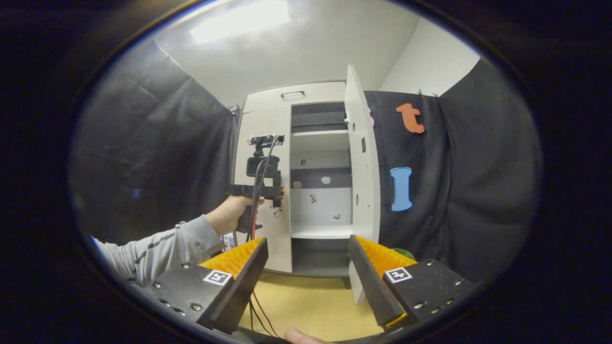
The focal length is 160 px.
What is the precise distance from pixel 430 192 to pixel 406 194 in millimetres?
165

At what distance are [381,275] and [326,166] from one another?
2.292 ft

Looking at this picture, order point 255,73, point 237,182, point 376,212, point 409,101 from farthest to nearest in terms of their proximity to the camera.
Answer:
point 255,73 → point 409,101 → point 237,182 → point 376,212

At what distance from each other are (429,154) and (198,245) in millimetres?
1055

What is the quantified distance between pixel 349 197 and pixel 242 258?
675 mm

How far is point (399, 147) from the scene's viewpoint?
2.399 feet

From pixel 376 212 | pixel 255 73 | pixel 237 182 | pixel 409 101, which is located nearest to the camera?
pixel 376 212

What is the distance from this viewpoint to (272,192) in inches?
12.35

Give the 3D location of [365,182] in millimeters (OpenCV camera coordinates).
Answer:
(129, 16, 325)

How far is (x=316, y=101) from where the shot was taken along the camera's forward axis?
1.803 ft

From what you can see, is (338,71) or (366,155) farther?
(338,71)

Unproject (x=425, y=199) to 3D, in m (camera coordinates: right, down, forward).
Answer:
(0.670, 0.152, 0.666)

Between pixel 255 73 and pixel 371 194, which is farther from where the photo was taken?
pixel 255 73

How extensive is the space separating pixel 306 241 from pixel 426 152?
89.8 centimetres

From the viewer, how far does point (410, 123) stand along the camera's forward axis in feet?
2.356

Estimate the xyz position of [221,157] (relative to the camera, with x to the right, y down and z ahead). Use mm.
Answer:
(-550, -131, 867)

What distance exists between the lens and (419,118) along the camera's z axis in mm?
707

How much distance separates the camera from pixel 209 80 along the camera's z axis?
1354mm

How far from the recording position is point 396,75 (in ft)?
3.853

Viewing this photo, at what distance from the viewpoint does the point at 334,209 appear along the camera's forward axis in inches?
28.76

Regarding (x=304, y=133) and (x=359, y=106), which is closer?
(x=359, y=106)

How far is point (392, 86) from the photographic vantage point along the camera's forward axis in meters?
1.309

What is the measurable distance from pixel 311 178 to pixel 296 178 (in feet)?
0.257
